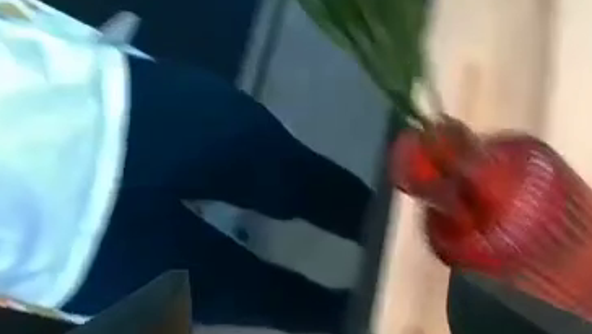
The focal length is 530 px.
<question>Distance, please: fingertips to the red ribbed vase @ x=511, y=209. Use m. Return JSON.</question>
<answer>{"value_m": 0.101}</answer>
